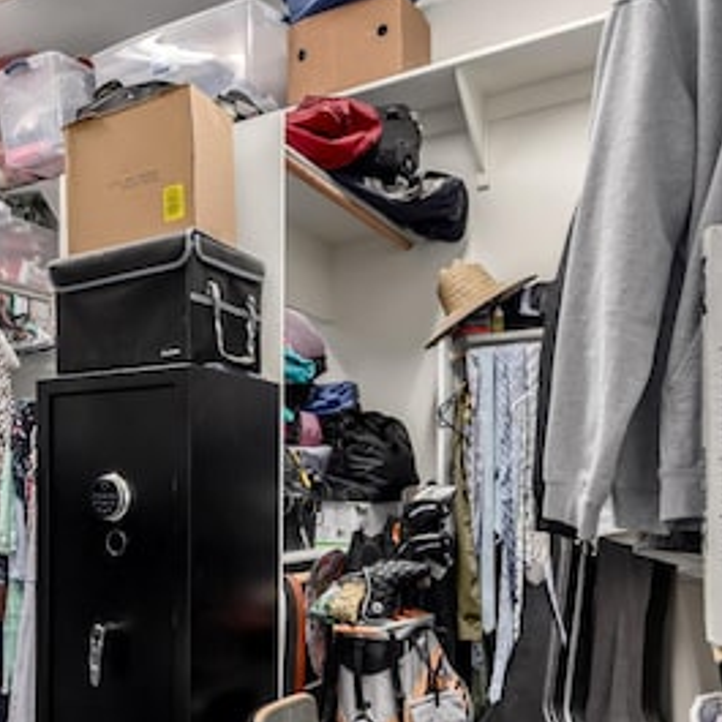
The estimated depth of the brown cardboard box at pixel <151, 173> from the camera is 1.69 meters.
The straight-line distance between the brown cardboard box at pixel <151, 173> and the storage tote lid at pixel <151, 260> is 0.22 meters.
From the lens, the storage tote lid at pixel <151, 260> is about 1.59 meters away.
From where the picture was taken, the surface at <186, 331> is about 1.55 meters away.
